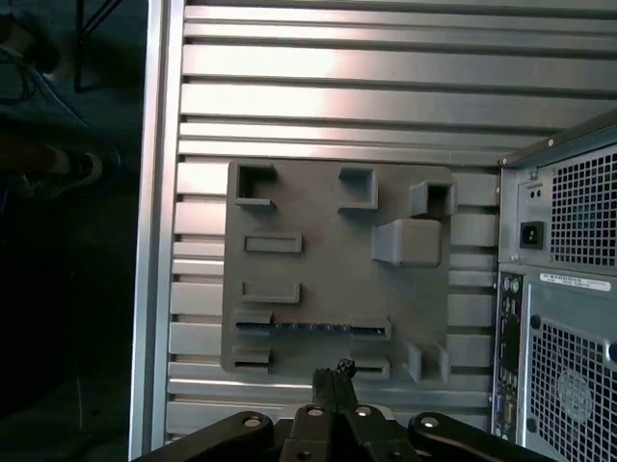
[request] Seen from the camera, which is farther off, the spot at pixel (442, 184) or the spot at pixel (556, 304)? Tell me briefly.
[reply] Probably the spot at pixel (442, 184).
[request] Could you check if the spot at pixel (305, 248) is closer to the camera than 7.4 in?
[reply] No
[request] Which sits in front relative to the camera, the holder at (318, 261) or the spot at pixel (599, 367)? Answer in a sentence.
[reply] The spot at pixel (599, 367) is the nearer one.
[request] Need to know if the spot at pixel (464, 158) is further from the camera than the spot at pixel (106, 162).
[reply] No
